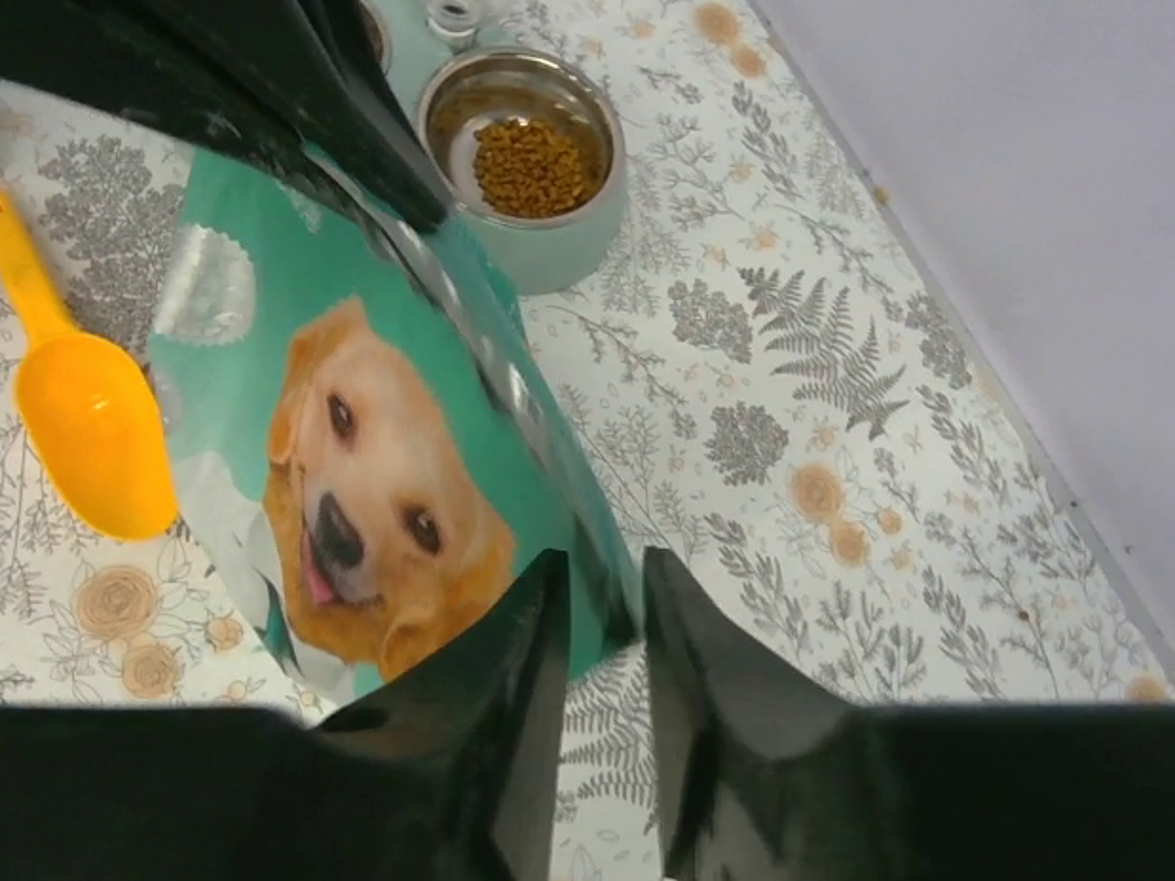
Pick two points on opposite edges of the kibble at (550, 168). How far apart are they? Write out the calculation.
Actual span: about 7.9 cm
Edge pixels: (475, 168), (593, 168)
Span in pixels = 593 - 475 = 118 px
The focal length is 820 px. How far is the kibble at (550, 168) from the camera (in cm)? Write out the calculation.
Distance from the camera = focal length * actual span / span in pixels = 820 * 7.9 / 118 = 54.9 cm
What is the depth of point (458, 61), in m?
0.517
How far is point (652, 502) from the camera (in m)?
0.531
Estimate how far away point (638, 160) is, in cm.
60.1
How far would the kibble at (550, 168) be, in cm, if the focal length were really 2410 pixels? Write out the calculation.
Distance from the camera = focal length * actual span / span in pixels = 2410 * 7.9 / 118 = 161.3 cm
